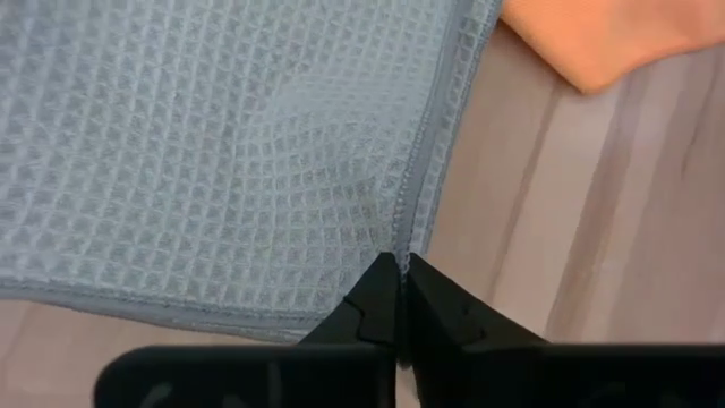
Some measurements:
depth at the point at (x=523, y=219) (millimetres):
197
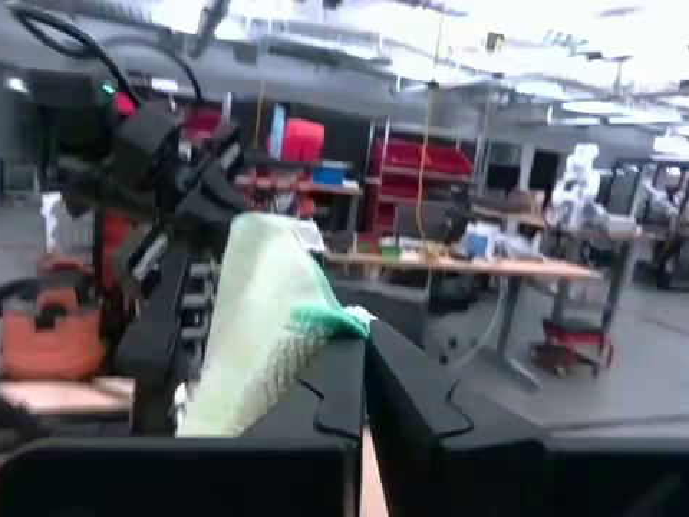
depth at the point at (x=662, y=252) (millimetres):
5669
